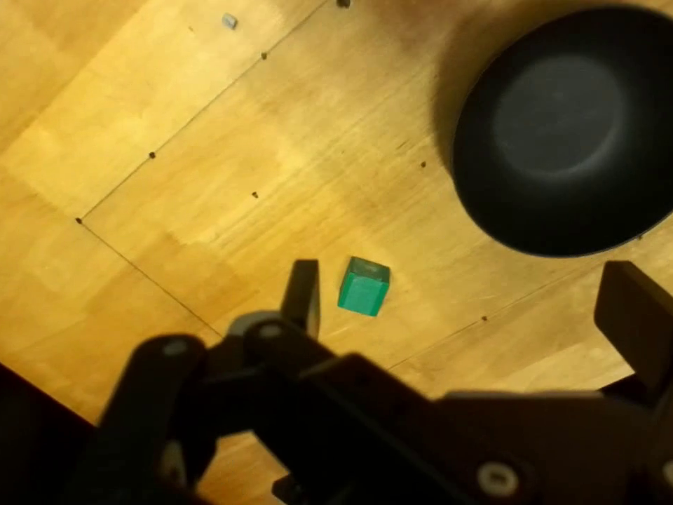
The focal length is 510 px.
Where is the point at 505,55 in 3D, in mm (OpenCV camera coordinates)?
(117, -136, 344)

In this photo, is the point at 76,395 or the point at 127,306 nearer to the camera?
the point at 127,306

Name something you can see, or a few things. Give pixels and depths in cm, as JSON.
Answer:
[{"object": "wooden table", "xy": [94, 90], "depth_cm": 40.9}, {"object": "bowl", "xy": [580, 136], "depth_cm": 38.5}, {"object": "green block", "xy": [363, 288], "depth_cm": 45.2}]

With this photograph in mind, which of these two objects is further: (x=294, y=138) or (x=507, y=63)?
(x=294, y=138)

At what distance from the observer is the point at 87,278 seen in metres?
0.506

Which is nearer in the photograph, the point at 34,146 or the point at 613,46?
the point at 613,46

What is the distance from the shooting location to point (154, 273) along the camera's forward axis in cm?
49.8

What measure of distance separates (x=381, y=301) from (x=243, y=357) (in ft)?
1.152

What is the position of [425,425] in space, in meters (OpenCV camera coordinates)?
(0.014, 0.027, 0.078)

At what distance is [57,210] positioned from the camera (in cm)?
46.9

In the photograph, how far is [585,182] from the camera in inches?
15.59

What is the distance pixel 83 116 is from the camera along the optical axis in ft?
1.381

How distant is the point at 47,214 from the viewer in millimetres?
473

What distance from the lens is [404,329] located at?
19.89 inches

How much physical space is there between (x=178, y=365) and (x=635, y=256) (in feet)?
1.471

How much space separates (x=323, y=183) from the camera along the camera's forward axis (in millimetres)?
431

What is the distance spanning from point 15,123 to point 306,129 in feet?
0.770

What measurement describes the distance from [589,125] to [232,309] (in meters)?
0.358
